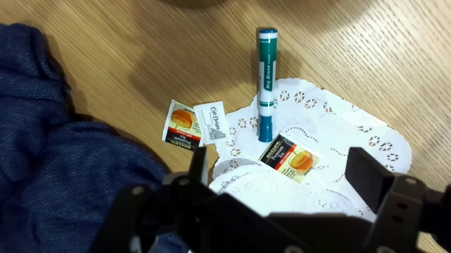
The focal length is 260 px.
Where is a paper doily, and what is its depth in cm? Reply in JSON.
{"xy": [329, 131], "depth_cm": 31.4}
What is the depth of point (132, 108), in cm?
35.1
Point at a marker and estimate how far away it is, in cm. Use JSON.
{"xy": [268, 33], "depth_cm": 26.5}
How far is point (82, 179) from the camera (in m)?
0.35
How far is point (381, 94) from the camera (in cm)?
28.8
